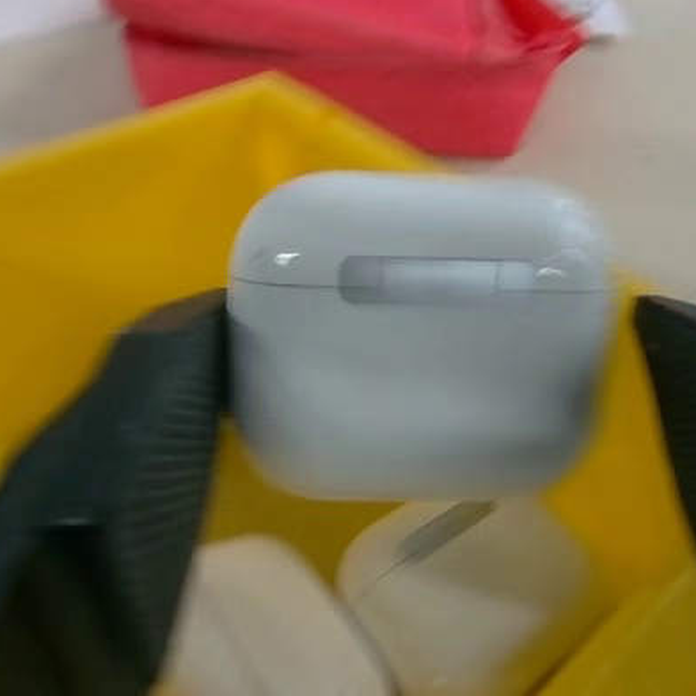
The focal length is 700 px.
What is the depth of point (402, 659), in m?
0.144
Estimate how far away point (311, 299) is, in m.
0.087
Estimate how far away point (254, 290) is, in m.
0.089
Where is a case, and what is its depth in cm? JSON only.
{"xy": [418, 331], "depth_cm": 8.8}
